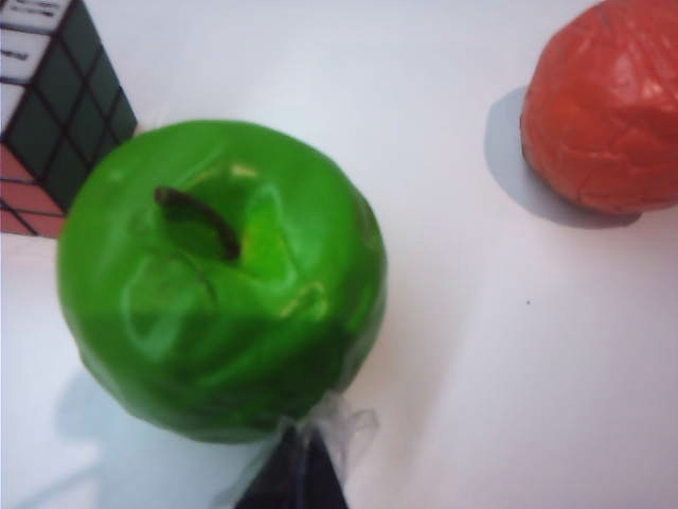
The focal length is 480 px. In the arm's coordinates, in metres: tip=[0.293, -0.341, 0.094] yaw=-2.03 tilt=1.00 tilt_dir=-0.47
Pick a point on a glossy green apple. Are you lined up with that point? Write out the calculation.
Glossy green apple: at (222, 277)
Going straight down, the gripper lands at: (312, 473)
Offset right in the picture ≈ -0.016 m
Offset up in the picture ≈ 0.030 m
Picture right, in the arm's axes = (cos(yaw), sin(yaw)) = (cos(-2.03), sin(-2.03)) = (-0.443, -0.896)
Picture up, in the arm's axes = (-sin(yaw), cos(yaw)) = (0.896, -0.443)
Move = offset right × picture right + offset up × picture up = -0.016 × (-0.443, -0.896) + 0.030 × (0.896, -0.443) = (0.034, 0.001) m
Goal = tip + move = (0.293, -0.341) + (0.034, 0.001) = (0.327, -0.340) m
Distance to move = √(0.034² + 0.001²) = 0.034 m
Lined up (within 0.02 m)? 0.034 ≥ 0.02, so no
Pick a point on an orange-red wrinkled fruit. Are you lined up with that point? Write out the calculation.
Orange-red wrinkled fruit: at (605, 106)
Going straight down, the gripper lands at: (312, 473)
Offset right in the picture ≈ 0.085 m
Offset up in the picture ≈ 0.098 m
Picture right, in the arm's axes = (cos(yaw), sin(yaw)) = (cos(-2.03), sin(-2.03)) = (-0.443, -0.896)
Picture up, in the arm's axes = (-sin(yaw), cos(yaw)) = (0.896, -0.443)
Move = offset right × picture right + offset up × picture up = 0.085 × (-0.443, -0.896) + 0.098 × (0.896, -0.443) = (0.050, -0.120) m
Goal = tip + move = (0.293, -0.341) + (0.050, -0.120) = (0.343, -0.461) m
Distance to move = √(0.050² + (-0.120)²) = 0.130 m
Lined up (within 0.02 m)? 0.130 ≥ 0.02, so no
